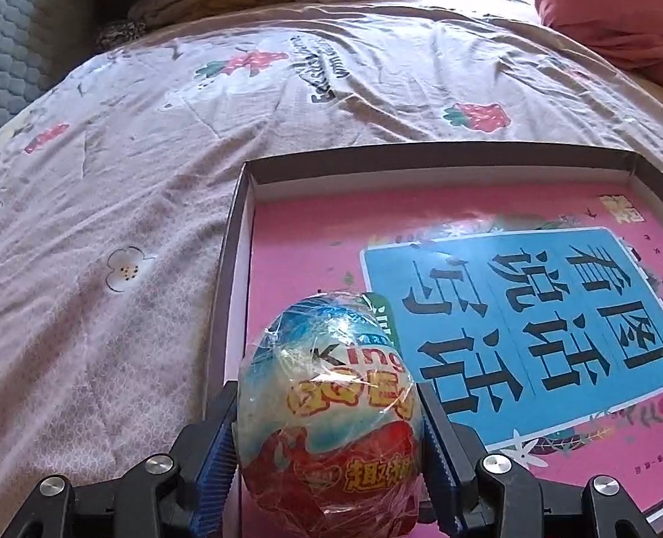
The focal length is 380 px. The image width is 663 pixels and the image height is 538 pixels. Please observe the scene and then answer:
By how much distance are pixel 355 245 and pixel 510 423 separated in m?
0.118

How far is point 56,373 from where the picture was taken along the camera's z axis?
0.481ft

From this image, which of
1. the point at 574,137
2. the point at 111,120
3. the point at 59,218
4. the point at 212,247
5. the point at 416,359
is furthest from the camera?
the point at 111,120

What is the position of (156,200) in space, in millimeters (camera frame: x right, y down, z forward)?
(-115, -46, 230)

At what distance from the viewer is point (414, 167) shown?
0.229 meters

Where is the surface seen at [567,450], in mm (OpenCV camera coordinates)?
(92, 69, 114)

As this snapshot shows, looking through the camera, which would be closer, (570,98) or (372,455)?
(372,455)

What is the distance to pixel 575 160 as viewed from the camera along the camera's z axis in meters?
0.229

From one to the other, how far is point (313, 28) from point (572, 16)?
542 mm

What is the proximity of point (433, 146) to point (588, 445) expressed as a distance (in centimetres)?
18.6

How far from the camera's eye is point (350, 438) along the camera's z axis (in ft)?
0.252

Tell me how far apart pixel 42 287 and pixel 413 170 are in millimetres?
246

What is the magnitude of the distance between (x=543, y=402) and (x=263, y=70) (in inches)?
16.68

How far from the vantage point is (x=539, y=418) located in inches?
4.94

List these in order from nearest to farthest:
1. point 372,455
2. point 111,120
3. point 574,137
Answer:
point 372,455
point 574,137
point 111,120

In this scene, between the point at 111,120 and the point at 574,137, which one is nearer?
the point at 574,137

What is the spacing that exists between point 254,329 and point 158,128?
0.837 feet

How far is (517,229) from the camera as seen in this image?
20.2cm

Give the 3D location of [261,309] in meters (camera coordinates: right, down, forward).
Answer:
(-0.033, 0.019, 0.175)

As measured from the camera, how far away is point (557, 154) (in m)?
0.227

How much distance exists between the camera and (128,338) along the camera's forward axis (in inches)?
6.45

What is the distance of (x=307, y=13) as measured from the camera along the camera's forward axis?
0.605 m

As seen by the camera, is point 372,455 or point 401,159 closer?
point 372,455
